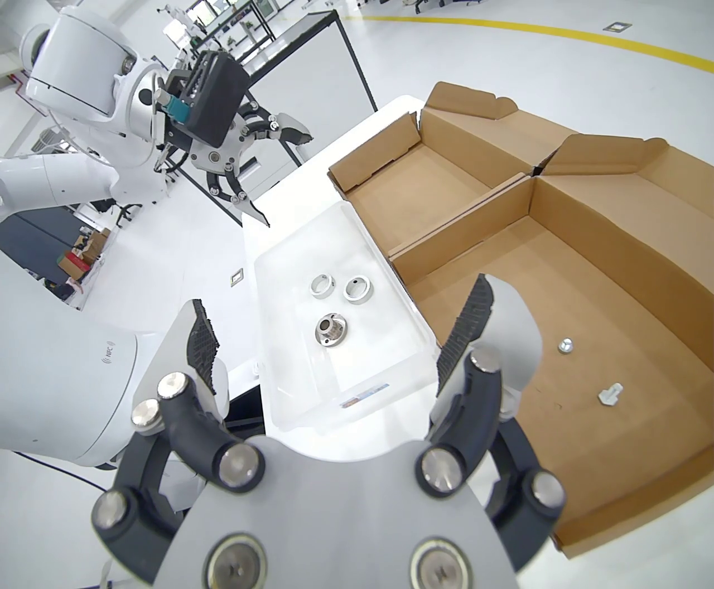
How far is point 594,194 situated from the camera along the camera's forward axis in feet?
0.952

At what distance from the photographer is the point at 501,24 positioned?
203.8 cm

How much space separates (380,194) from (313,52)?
66.1cm

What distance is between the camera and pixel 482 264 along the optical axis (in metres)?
0.369

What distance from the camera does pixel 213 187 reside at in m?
0.317

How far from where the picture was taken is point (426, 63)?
223.5cm

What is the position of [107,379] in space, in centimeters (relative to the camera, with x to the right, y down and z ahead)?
(-34.4, 13.9, 38.1)

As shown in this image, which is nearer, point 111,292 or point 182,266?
point 182,266

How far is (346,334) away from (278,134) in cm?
28.7

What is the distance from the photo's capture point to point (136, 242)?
3.588 meters

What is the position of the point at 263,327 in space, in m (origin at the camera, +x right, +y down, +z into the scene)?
(-0.114, 0.060, 0.377)

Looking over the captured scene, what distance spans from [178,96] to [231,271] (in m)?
1.941

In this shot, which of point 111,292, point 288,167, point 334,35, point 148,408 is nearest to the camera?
point 148,408

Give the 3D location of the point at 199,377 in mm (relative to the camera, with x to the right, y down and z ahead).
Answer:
(-46, 30, 85)

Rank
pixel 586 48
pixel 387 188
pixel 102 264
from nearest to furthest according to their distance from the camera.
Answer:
1. pixel 387 188
2. pixel 586 48
3. pixel 102 264

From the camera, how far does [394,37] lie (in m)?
2.923

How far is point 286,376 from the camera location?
43.2 centimetres

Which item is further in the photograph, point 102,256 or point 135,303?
point 102,256

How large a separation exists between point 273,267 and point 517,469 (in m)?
0.467

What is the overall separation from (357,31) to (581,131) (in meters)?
3.909

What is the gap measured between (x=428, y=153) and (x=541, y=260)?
336 millimetres

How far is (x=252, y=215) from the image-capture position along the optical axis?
333 millimetres

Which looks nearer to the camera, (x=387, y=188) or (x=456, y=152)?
(x=456, y=152)
